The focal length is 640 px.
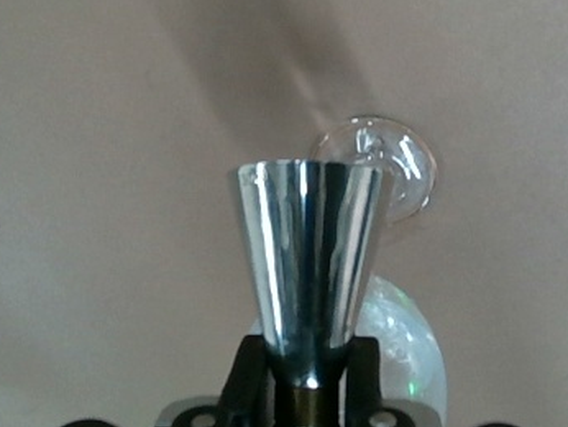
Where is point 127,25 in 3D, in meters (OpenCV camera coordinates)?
(-0.078, -0.094, 0.320)

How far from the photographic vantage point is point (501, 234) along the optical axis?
34.9 centimetres

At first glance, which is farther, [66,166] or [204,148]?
[66,166]

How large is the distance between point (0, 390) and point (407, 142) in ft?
1.312

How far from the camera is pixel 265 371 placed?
15.2 cm

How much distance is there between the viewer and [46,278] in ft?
1.470

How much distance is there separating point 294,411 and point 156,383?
37.1cm

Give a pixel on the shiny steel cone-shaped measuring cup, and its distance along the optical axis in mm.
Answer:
[307,263], 141 mm

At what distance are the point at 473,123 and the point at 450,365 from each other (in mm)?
183

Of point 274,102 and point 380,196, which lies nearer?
point 380,196

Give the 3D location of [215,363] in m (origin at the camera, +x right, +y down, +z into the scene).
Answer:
(-0.047, 0.105, 0.468)

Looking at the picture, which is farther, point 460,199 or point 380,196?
point 460,199

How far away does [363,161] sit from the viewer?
1.101 feet

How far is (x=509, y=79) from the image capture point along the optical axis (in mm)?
293

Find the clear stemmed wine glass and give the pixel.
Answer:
(384, 160)

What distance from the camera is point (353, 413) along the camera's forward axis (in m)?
0.128

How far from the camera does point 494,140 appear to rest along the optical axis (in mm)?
315

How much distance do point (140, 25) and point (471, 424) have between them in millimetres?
347

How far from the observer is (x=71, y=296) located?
45.4 cm
